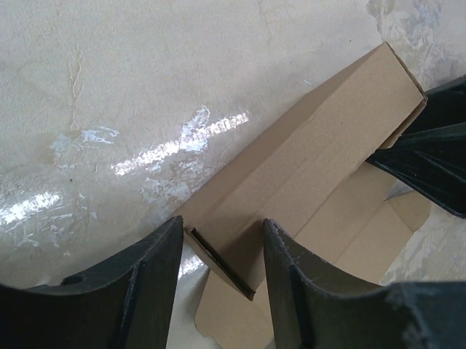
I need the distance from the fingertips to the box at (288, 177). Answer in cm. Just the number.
4
